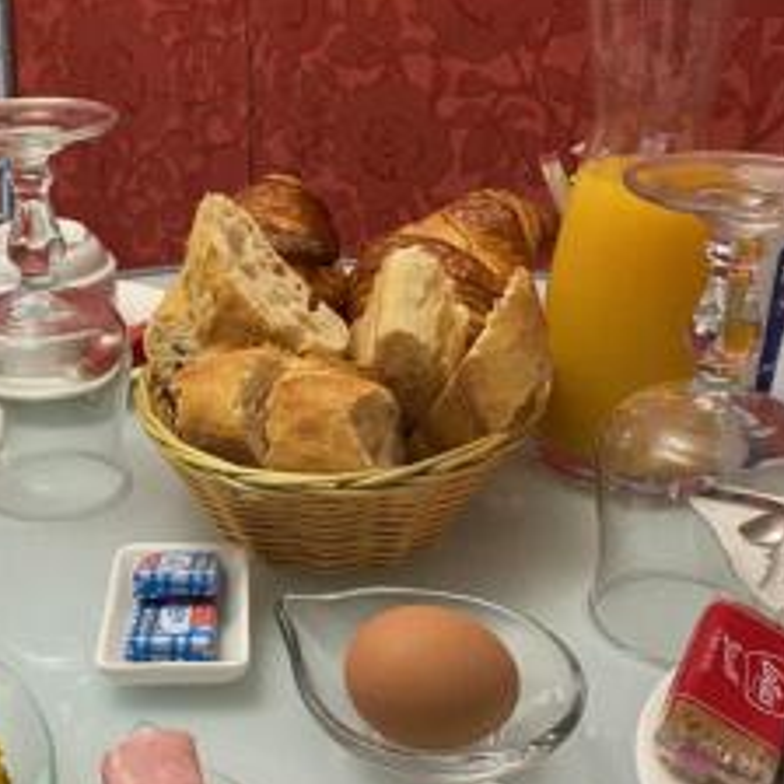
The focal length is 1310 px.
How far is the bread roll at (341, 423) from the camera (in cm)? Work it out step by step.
Edge pixels: (263, 417), (400, 417)
Actual size ~ 7.2 cm
Size in pixels = 400 - 263 = 137 px
Depth = focal length * actual size / size in pixels = 1310 * 7.2 / 137 = 68.8 cm
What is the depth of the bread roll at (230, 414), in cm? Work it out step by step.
Edge pixels: (247, 347), (247, 467)
Actual size ~ 6.6 cm
Size in pixels = 467 - 347 = 120 px
Depth = focal length * actual size / size in pixels = 1310 * 6.6 / 120 = 72.0 cm
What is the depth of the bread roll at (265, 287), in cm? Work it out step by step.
Edge pixels: (203, 197), (341, 356)
Actual size ~ 12.7 cm
Size in pixels = sqrt((341 - 203)**2 + (356 - 197)**2) = 211 px
Depth = focal length * actual size / size in pixels = 1310 * 12.7 / 211 = 78.8 cm
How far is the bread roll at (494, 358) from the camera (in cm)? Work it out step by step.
Edge pixels: (536, 278), (425, 454)
Actual size ~ 11.4 cm
Size in pixels = sqrt((536 - 425)**2 + (454 - 278)**2) = 208 px
Depth = focal length * actual size / size in pixels = 1310 * 11.4 / 208 = 71.8 cm
